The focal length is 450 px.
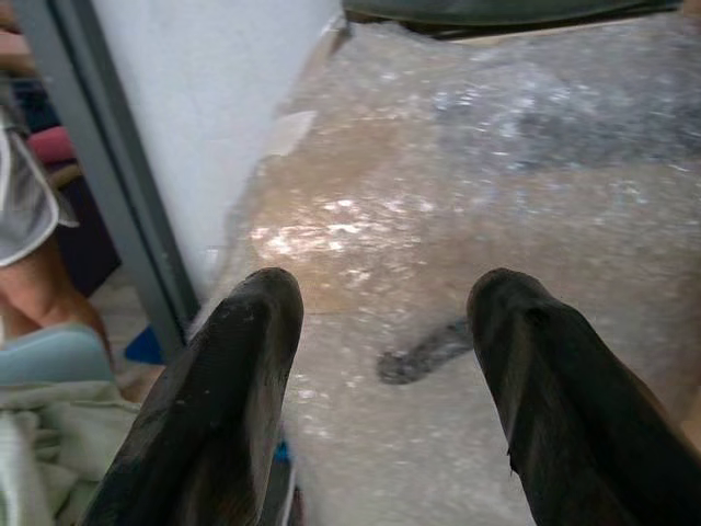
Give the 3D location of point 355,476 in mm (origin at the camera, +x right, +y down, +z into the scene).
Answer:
(0, 134, 271)

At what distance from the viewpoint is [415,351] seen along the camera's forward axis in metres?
0.222

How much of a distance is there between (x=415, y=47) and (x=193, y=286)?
0.752 m

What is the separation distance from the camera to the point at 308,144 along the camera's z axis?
227mm

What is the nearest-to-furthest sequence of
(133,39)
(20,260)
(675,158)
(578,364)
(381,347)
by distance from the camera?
(578,364), (675,158), (381,347), (133,39), (20,260)

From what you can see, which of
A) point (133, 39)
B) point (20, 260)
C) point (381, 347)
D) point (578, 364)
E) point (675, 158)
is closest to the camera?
point (578, 364)

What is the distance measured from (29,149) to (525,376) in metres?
1.008

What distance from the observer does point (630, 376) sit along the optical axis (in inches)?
2.54

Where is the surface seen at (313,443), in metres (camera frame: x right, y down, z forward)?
(-0.025, 0.110, 0.263)

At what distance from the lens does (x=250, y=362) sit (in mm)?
66

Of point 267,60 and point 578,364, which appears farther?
point 267,60

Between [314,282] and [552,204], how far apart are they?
113 mm

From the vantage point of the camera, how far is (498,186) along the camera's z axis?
0.193 meters

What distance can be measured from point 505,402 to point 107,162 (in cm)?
78.0

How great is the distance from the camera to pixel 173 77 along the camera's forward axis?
70.2 centimetres

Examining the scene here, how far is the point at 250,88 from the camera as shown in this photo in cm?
71.0

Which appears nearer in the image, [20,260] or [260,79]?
[260,79]

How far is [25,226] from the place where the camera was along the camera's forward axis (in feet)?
2.739

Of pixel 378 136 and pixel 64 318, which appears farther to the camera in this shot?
pixel 64 318

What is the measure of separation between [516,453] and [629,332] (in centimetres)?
15.6

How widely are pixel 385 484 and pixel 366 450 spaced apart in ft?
0.101

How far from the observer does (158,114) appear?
2.404 feet

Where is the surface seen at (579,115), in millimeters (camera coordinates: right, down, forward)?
(98, -62, 194)
